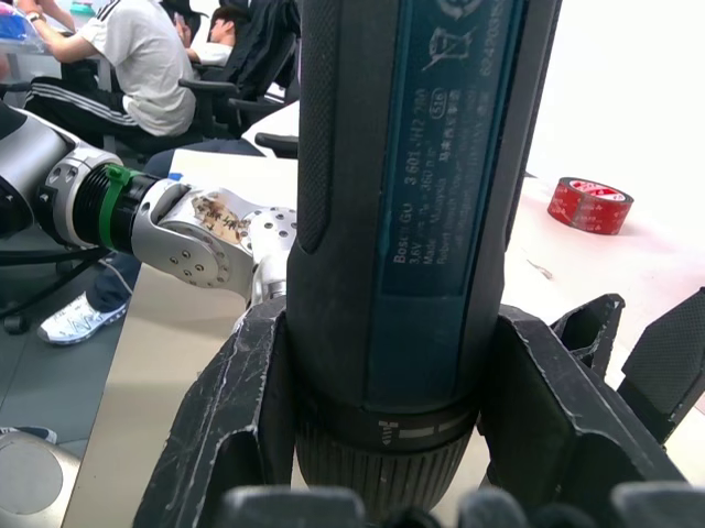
Which is nearer to us in this shot, point (58, 323) or point (340, 403)? point (340, 403)
Kindly provide the distance between point (167, 193) and point (522, 105). 261 mm
How far is point (167, 193) from where the picture was taken? 275 mm
